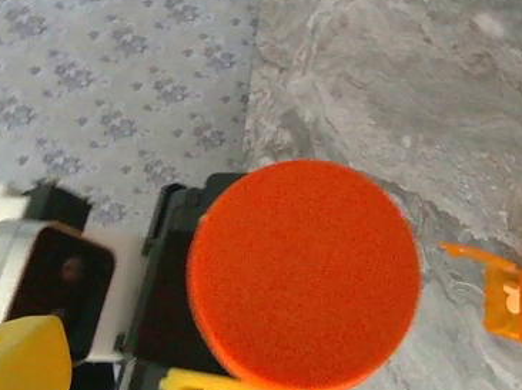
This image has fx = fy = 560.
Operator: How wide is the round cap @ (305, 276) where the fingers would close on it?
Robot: It measures about 4.9 centimeters.
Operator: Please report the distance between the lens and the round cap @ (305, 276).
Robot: Around 11.6 centimeters.
